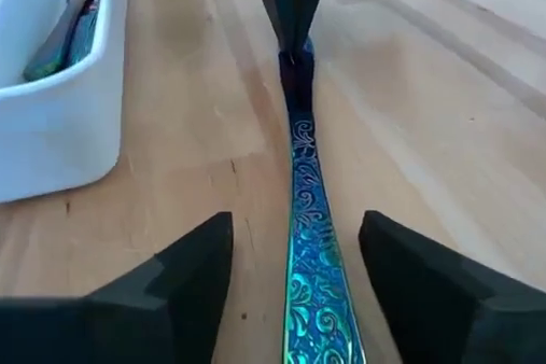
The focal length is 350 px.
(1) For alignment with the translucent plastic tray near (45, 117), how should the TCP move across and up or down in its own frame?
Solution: It's 7.8 centimetres left and 3.4 centimetres up.
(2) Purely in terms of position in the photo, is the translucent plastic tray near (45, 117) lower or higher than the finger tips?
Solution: The translucent plastic tray near (45, 117) is higher in the photo.
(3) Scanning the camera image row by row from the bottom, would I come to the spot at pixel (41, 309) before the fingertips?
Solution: Yes.
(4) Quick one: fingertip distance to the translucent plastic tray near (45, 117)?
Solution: Looks like 8.6 centimetres.
